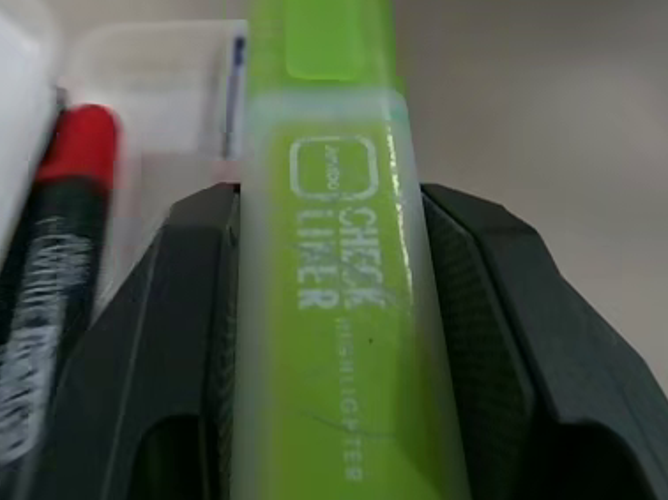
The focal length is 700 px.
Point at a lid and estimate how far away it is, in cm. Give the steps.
Location: (320, 27)
Edge pixels: (249, 21), (388, 16)
Span in pixels = sqrt((388 - 249)**2 + (21 - 16)**2) = 139 px
Real span ~ 2.2 cm
Distance from the camera = focal length * real span / span in pixels = 700 * 2.2 / 139 = 11.1 cm
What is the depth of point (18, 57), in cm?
18.2
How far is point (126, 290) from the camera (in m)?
0.071
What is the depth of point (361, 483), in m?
0.066
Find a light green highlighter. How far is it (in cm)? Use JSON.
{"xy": [350, 492], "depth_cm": 6.6}
